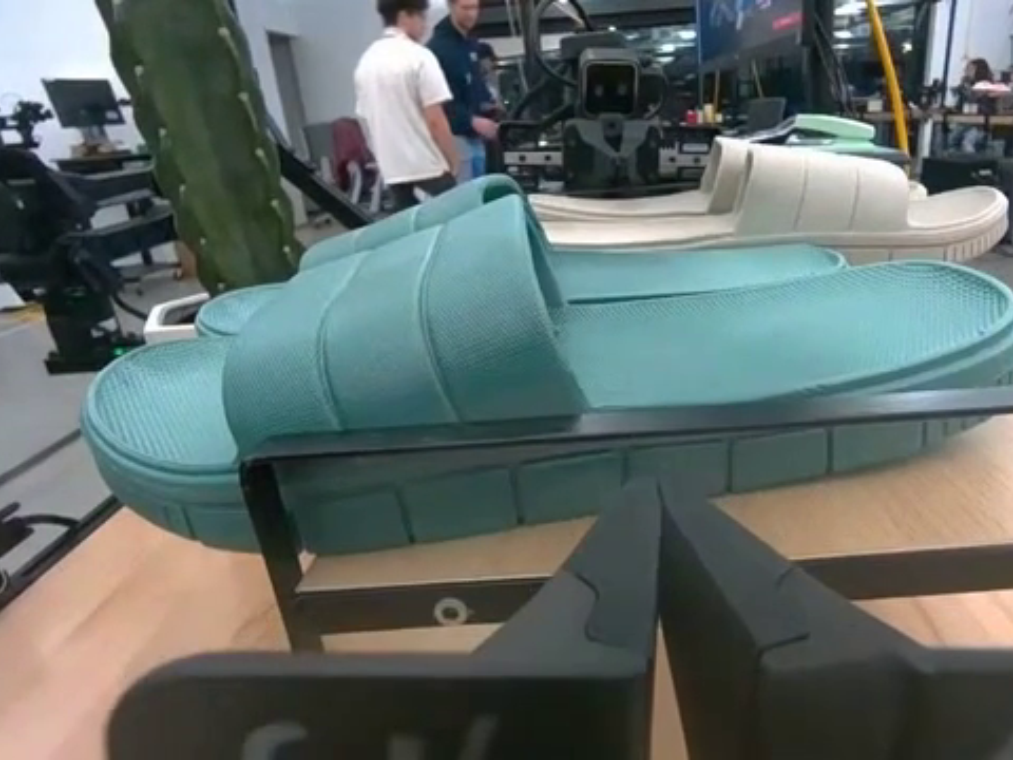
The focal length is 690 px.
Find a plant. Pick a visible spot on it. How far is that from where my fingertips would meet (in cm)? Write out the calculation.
Where the fingertips would meet: pixel (660, 499), depth ≈ 10.9 cm
Plant: pixel (178, 43), depth ≈ 36.0 cm
Ahead = object depth - fingertip depth = 36.0 - 10.9 = 25.1 cm
Right of the fingertips ≈ -23.0 cm
Down from the fingertips ≈ -19.8 cm
Straight-line distance = sqrt(ahead^2 + right^2 + down^2) = sqrt(25.1^2 + (-23.0)^2 + (-19.8)^2) = 39.4 cm
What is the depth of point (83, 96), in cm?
487.8
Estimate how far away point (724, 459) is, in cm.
16.5
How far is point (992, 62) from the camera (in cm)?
491.4
